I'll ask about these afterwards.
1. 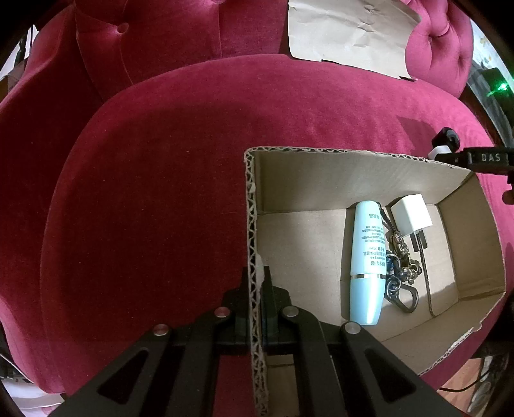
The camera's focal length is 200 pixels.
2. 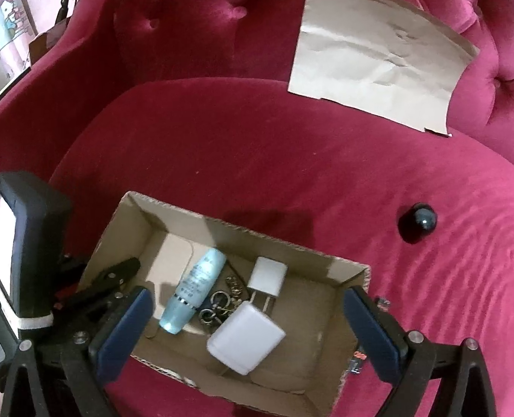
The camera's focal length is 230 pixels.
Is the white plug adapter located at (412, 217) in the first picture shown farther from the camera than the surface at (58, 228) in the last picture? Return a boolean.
true
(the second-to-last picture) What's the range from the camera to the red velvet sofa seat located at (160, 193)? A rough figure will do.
about 6 inches
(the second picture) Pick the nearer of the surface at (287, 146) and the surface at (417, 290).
the surface at (417, 290)
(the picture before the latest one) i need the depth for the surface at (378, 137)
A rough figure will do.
about 7 inches
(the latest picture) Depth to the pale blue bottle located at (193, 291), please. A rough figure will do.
about 7 inches
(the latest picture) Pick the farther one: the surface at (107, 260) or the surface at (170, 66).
the surface at (170, 66)
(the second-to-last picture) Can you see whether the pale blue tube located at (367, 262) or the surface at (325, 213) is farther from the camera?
the surface at (325, 213)
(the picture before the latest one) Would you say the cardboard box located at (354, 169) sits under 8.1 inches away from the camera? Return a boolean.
true
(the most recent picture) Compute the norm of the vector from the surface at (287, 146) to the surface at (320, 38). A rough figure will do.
about 8 inches
